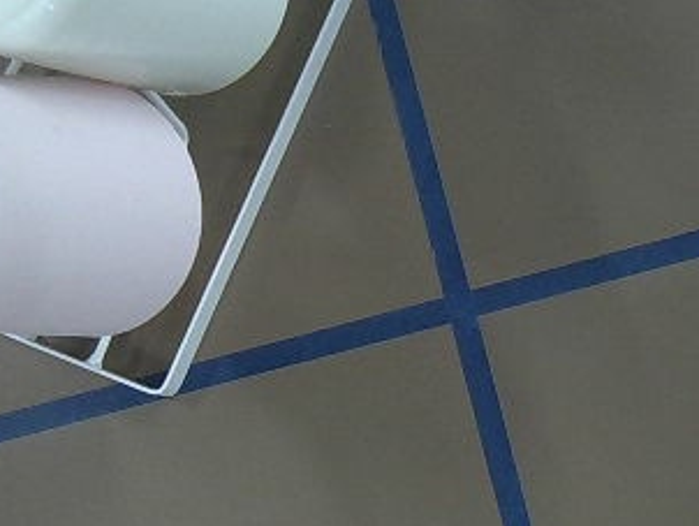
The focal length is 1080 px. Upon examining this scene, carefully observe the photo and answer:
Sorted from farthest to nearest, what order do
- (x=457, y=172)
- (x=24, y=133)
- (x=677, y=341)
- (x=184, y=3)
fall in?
(x=457, y=172) → (x=677, y=341) → (x=184, y=3) → (x=24, y=133)

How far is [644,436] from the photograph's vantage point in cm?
37.4

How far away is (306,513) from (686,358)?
0.489 ft

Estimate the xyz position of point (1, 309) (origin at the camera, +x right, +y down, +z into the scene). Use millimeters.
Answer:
(-83, 12, 273)

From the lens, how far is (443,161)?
1.327ft

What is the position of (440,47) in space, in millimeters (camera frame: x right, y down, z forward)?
(35, -80, 412)

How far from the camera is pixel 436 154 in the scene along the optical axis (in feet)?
1.330

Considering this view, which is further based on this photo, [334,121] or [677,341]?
[334,121]

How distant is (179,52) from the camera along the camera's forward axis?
30.7 centimetres

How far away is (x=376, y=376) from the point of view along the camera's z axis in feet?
1.297

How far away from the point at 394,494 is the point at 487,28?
0.578 ft

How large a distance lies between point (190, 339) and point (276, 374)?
0.033 m

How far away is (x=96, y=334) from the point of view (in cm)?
31.5

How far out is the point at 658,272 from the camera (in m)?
0.384

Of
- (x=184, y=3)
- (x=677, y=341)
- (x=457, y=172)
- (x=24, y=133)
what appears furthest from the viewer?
(x=457, y=172)

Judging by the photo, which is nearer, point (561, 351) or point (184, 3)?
point (184, 3)

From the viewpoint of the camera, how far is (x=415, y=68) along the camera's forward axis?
16.23 inches

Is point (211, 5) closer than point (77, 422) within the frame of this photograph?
Yes

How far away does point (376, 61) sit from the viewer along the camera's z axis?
415 millimetres

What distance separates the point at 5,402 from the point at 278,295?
0.356 feet

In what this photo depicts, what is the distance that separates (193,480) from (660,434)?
0.171 m

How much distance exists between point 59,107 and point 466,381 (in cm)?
17.3

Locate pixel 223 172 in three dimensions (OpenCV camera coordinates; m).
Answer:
(-0.046, -0.033, 0.416)
